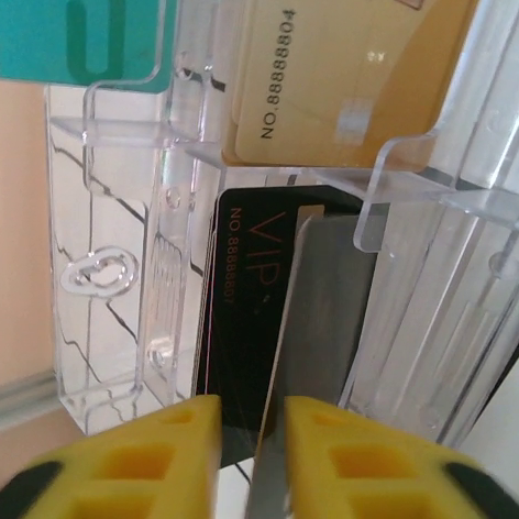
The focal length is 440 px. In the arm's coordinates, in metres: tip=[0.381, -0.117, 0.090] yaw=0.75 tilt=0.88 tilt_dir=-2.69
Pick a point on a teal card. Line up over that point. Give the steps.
Teal card: at (30, 36)
Going straight down, the gripper lands at: (436, 322)
Error right in the picture ≈ -0.057 m
Error up in the picture ≈ 0.084 m
Picture right, in the arm's axes = (cos(yaw), sin(yaw)) = (cos(0.75), sin(0.75)) = (0.732, 0.682)
Picture up, in the arm's axes = (-sin(yaw), cos(yaw)) = (-0.682, 0.732)
Move = error right × picture right + error up × picture up = -0.057 × (0.732, 0.682) + 0.084 × (-0.682, 0.732) = (-0.099, 0.023) m
New position = tip + move = (0.381, -0.117) + (-0.099, 0.023) = (0.282, -0.094) m
Length of the move = √((-0.099)² + 0.023²) = 0.102 m
Already lined up (within 0.02 m)? 0.102 ≥ 0.02, so no
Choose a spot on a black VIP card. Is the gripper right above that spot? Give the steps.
Black VIP card: at (243, 310)
Going straight down, the gripper lands at: (436, 322)
Error right in the picture ≈ -0.009 m
Error up in the picture ≈ 0.021 m
Picture right, in the arm's axes = (cos(yaw), sin(yaw)) = (cos(0.75), sin(0.75)) = (0.732, 0.682)
Picture up, in the arm's axes = (-sin(yaw), cos(yaw)) = (-0.682, 0.732)
Move = error right × picture right + error up × picture up = -0.009 × (0.732, 0.682) + 0.021 × (-0.682, 0.732) = (-0.021, 0.009) m
New position = tip + move = (0.381, -0.117) + (-0.021, 0.009) = (0.360, -0.108) m
Length of the move = √((-0.021)² + 0.009²) = 0.023 m
Lined up (within 0.02 m)? 0.023 ≥ 0.02, so no
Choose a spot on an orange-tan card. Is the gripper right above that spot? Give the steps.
Orange-tan card: at (337, 80)
Going straight down, the gripper lands at: (436, 322)
Error right in the picture ≈ -0.004 m
Error up in the picture ≈ 0.072 m
Picture right, in the arm's axes = (cos(yaw), sin(yaw)) = (cos(0.75), sin(0.75)) = (0.732, 0.682)
Picture up, in the arm's axes = (-sin(yaw), cos(yaw)) = (-0.682, 0.732)
Move = error right × picture right + error up × picture up = -0.004 × (0.732, 0.682) + 0.072 × (-0.682, 0.732) = (-0.052, 0.050) m
New position = tip + move = (0.381, -0.117) + (-0.052, 0.050) = (0.329, -0.067) m
Length of the move = √((-0.052)² + 0.050²) = 0.072 m
Lined up (within 0.02 m)? 0.072 ≥ 0.02, so no
